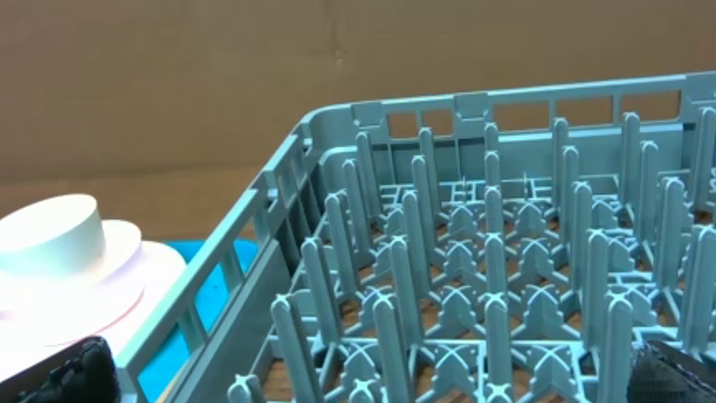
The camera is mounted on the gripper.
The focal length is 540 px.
[request] Tell me the distance from the viewpoint to the spot at pixel (439, 347). Give it in m.
[reply] Roughly 0.334 metres
[request] How much distance lies between the spot at pixel (250, 293) and the spot at pixel (139, 179), point to point, in m?
[reply] Roughly 0.422 metres
[request] the spot at pixel (100, 294) further than 0.2 metres from cam
Reply YES or NO.
[reply] YES
[request] How far do you reckon the spot at pixel (589, 317) is from the spot at pixel (439, 347), in m?
[reply] Roughly 0.090 metres
